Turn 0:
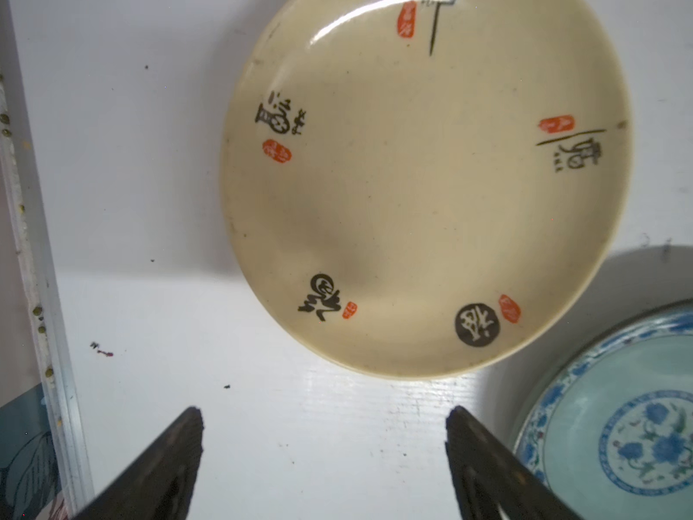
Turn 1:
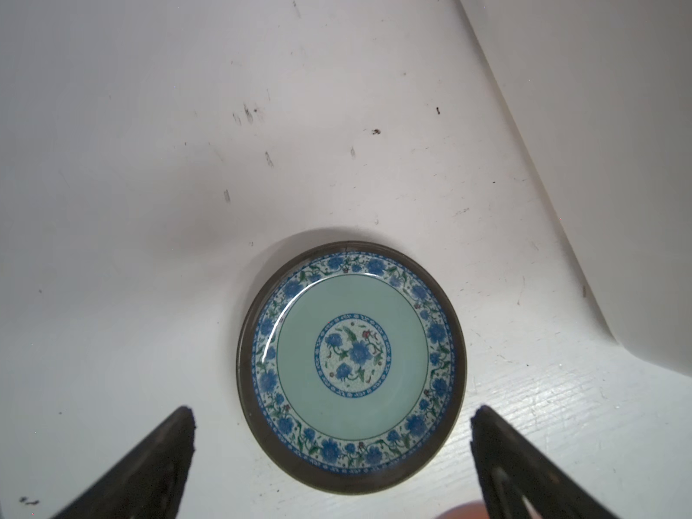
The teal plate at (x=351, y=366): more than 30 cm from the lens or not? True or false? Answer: False.
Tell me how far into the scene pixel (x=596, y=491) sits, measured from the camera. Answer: Approx. 21.9 cm.
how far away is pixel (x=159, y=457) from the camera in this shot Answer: Approx. 7.4 cm.
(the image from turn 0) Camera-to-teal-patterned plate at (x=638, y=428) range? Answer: Approx. 15.1 cm.
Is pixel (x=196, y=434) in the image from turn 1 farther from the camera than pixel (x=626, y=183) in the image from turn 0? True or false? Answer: True.
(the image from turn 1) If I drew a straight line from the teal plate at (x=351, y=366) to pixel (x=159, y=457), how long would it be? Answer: Approx. 14.7 cm.
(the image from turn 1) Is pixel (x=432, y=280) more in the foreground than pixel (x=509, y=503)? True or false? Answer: False.
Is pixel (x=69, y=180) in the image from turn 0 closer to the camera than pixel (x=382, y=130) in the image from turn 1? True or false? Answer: True.
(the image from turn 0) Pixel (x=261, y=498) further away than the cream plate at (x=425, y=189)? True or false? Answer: True.
